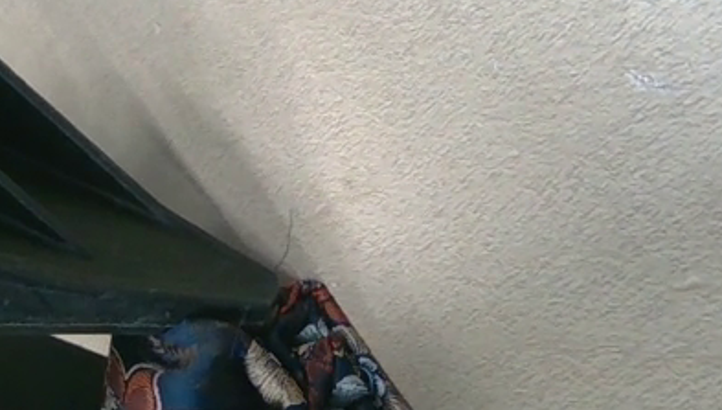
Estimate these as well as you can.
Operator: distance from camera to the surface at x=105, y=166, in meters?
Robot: About 0.148 meters
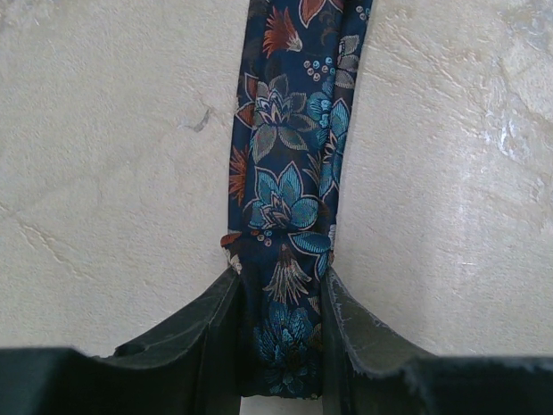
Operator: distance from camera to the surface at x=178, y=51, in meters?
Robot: About 0.172 meters
